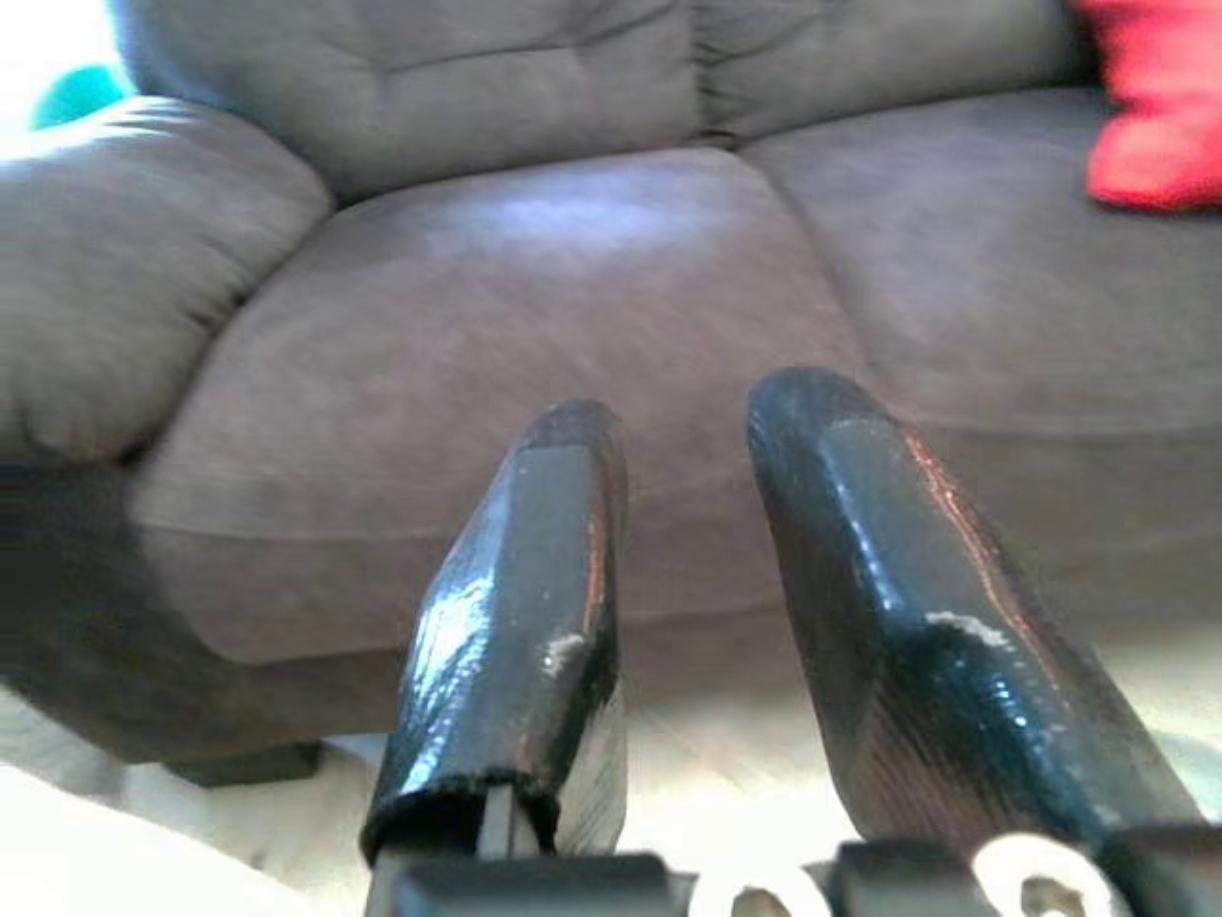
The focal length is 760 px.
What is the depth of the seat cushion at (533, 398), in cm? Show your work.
True size ≈ 46.9 cm
Edges: (164, 440), (853, 362)
Size in the image = √((853 − 164)² + (440 − 362)²) = 693 px
Depth = focal length × true size / size in the image = 760 × 46.9 / 693 = 51.4 cm
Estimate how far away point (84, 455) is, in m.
0.471
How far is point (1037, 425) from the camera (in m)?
0.501
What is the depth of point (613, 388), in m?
0.505
